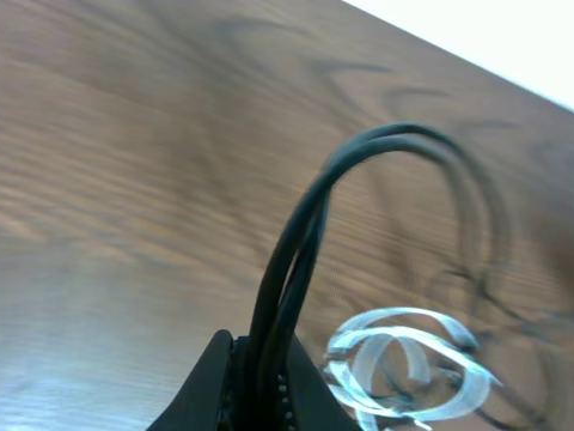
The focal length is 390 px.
Input: Estimate how far from the lens the point at (349, 272) is. [millimeters] Reply in plain English.
Output: 403 mm or so.
Input: camera to the point at (494, 208) distance pls
[millimeters] Reply in plain English.
Output: Estimated at 500 mm.
Input: From this vantage point, how far off is the point at (463, 212)? [millimeters] Reply in plain English.
Output: Somewhere near 479 mm.
